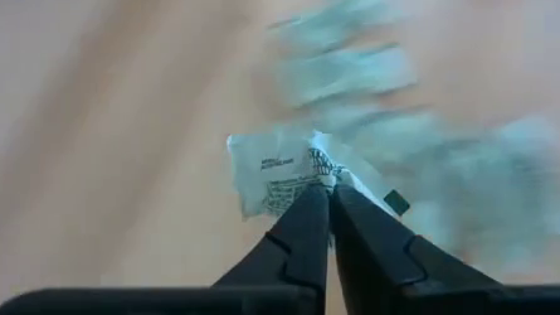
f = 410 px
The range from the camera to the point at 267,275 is 62 mm.
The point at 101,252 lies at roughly 162 mm from the camera.
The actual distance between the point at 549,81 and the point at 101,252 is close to 218 mm.
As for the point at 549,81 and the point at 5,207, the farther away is the point at 549,81.
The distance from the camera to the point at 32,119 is 183 mm.
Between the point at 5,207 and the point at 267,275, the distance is 151 mm.
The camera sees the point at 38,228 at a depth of 165 mm.
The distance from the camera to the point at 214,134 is 181 mm.
